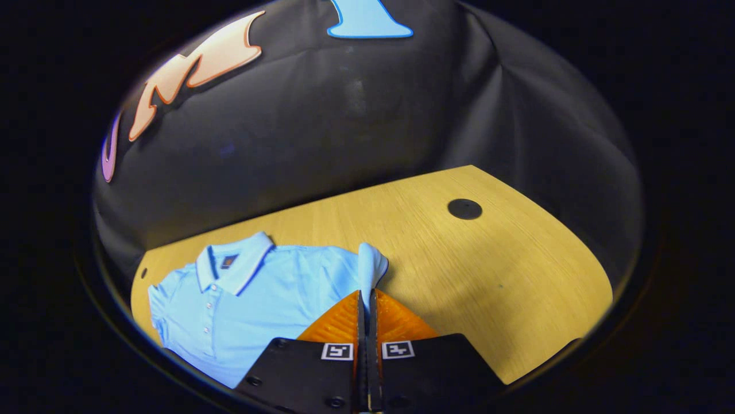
### So is the yellow wood-grain desk at [459, 271] further from the camera than 30 centimeters, would you say? (yes/no)
no

### Is there a light blue short-sleeved polo shirt in this image? (yes/no)
yes

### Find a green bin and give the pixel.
not in the image

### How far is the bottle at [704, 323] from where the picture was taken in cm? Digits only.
not in the image

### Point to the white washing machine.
not visible

